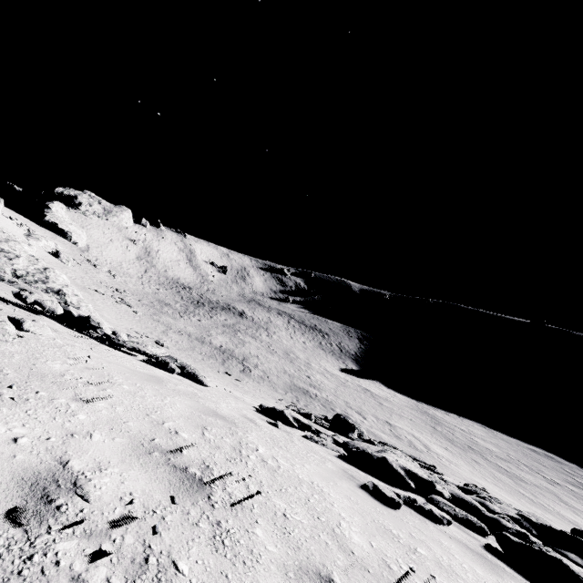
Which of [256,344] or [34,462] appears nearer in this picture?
[34,462]

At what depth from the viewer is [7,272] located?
18.1 meters

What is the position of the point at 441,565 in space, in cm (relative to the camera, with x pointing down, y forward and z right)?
(286, 304, 157)

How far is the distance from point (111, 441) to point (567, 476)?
48.9m

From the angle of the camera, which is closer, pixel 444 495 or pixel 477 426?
pixel 444 495

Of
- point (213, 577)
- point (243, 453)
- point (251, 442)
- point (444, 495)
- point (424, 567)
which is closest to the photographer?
point (213, 577)

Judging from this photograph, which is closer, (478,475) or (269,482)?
(269,482)

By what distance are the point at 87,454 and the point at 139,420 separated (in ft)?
3.09

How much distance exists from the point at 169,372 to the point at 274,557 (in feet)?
20.6

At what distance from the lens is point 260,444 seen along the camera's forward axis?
427 cm

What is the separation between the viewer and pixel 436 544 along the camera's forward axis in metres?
3.45

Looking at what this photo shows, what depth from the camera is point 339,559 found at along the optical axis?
8.07 feet

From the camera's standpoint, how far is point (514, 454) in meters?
35.3

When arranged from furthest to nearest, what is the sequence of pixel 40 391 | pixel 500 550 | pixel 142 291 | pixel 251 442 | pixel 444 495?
pixel 142 291 → pixel 444 495 → pixel 500 550 → pixel 251 442 → pixel 40 391

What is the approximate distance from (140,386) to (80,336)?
3797 millimetres

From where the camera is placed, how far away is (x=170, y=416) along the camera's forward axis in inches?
150

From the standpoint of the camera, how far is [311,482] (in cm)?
366

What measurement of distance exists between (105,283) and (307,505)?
5330 centimetres

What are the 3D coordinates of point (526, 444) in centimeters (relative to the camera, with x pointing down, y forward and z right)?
(2154, 4091, 3292)

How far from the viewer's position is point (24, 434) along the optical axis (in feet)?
7.69

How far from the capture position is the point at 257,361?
3756 cm

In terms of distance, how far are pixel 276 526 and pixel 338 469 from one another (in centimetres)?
289

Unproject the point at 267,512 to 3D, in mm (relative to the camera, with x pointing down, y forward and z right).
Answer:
(2034, 2684, -222)
